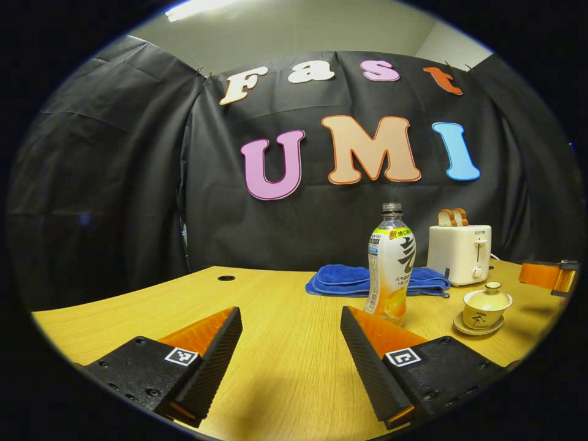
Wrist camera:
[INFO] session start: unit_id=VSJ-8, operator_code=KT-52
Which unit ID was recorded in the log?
VSJ-8

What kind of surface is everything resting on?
A light wooden table

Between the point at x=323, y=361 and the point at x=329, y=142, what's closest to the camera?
the point at x=323, y=361

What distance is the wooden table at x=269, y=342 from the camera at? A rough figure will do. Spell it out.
two hundred forty-five millimetres

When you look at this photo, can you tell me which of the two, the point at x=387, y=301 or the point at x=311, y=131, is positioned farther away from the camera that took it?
the point at x=311, y=131

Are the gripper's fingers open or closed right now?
Open

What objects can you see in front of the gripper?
A bottle, a towel, a toaster and a lidded cup

